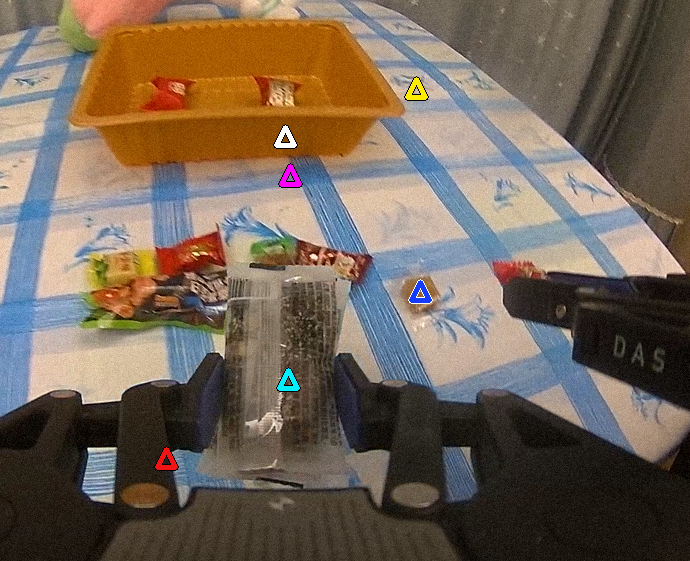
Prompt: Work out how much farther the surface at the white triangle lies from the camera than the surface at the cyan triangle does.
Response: roughly 22.7 cm

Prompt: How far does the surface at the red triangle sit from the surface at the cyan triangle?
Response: roughly 7.9 cm

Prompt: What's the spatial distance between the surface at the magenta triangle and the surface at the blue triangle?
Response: roughly 15.9 cm

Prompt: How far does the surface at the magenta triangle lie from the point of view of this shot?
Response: roughly 38.6 cm

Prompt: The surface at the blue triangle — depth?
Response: roughly 30.6 cm

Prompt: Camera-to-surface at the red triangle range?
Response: roughly 6.9 cm

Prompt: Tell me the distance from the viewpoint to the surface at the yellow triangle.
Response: roughly 53.7 cm

